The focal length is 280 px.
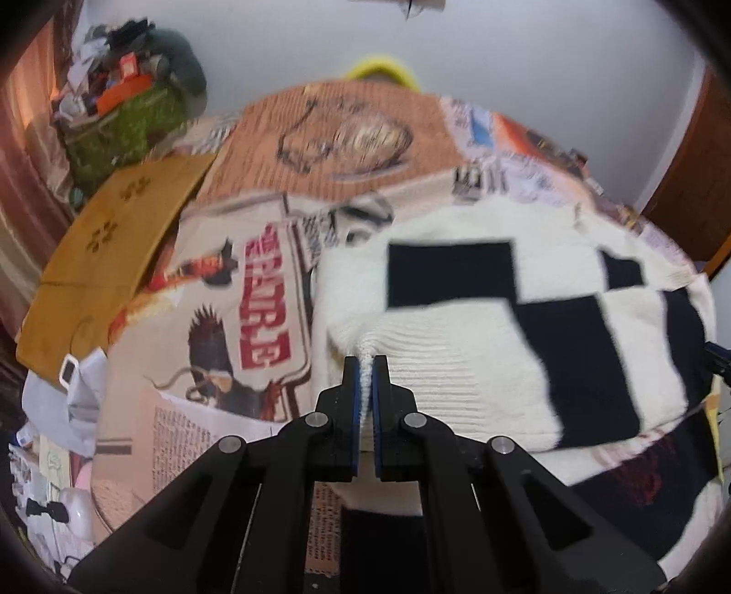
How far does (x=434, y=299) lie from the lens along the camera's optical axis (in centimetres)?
18.4

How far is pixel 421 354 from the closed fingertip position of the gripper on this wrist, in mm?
30

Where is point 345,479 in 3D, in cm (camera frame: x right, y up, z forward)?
(-0.6, -5.2, 6.7)

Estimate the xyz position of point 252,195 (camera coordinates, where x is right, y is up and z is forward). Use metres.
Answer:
(-0.147, 0.129, 0.328)

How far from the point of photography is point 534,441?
4.59 inches

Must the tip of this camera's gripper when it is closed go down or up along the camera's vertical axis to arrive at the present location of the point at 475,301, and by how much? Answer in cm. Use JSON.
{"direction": "up", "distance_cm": 3.1}

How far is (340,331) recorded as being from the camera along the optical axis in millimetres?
162

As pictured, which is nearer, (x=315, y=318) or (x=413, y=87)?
(x=315, y=318)

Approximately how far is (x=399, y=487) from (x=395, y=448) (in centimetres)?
6.6

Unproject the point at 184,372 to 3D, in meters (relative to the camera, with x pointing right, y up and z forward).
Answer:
(-0.126, -0.053, 0.160)

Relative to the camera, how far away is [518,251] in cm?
20.0

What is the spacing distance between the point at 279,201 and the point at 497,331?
0.294m

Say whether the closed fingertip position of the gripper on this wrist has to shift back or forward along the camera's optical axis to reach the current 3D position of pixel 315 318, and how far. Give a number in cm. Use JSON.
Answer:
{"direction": "forward", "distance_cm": 4.8}

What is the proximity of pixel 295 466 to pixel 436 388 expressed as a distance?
0.087 m

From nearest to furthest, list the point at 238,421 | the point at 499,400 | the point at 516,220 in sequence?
the point at 499,400, the point at 238,421, the point at 516,220

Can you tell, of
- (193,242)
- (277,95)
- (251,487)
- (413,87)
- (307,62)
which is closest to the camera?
(251,487)

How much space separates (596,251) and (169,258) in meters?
0.513

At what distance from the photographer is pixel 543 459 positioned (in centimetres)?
11.1

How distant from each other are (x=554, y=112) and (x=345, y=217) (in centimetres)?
155.0

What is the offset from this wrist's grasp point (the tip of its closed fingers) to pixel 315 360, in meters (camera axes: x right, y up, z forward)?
(-0.029, -0.003, 0.028)

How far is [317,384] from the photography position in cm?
14.9

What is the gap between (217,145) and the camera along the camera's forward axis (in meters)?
0.529

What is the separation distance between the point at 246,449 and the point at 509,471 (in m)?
0.073

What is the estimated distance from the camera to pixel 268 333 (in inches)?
7.77

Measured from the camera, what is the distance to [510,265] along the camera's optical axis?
19.4 cm

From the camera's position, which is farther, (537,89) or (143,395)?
(537,89)

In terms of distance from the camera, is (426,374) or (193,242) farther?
(193,242)
